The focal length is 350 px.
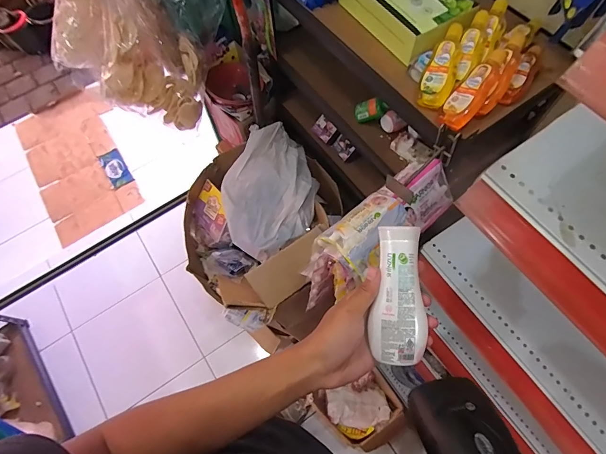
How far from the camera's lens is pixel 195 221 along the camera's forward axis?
111.9 cm

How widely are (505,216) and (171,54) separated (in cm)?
97.0

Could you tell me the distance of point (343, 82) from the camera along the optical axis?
83.6cm

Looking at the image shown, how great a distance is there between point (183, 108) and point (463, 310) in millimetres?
899

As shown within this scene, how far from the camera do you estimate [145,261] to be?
5.137ft

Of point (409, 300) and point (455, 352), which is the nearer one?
point (409, 300)

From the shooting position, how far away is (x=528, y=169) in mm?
379

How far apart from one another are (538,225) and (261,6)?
72.3 centimetres

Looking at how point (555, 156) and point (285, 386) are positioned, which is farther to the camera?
point (555, 156)

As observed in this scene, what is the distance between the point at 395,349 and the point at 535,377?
33.1 cm

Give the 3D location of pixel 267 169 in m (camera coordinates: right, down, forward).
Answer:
(-0.098, -0.158, 0.979)

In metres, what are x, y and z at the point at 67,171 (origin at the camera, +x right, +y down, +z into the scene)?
(-1.356, -0.316, 2.036)

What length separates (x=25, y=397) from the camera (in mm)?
1332

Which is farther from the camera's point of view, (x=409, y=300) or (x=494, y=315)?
(x=494, y=315)

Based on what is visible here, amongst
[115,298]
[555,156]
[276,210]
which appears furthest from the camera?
[115,298]

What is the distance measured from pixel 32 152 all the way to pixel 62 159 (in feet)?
0.569

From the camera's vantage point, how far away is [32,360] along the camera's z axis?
1.381m

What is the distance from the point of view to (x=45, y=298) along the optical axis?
1521 mm

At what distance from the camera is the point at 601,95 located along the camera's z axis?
23.2 centimetres

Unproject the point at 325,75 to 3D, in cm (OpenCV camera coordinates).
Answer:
(5.6, -37.3, 88.0)

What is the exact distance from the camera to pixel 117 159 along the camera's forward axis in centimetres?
204.2

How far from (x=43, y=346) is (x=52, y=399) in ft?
0.705

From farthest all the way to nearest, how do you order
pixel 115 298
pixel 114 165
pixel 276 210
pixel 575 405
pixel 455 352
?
pixel 114 165
pixel 115 298
pixel 276 210
pixel 455 352
pixel 575 405
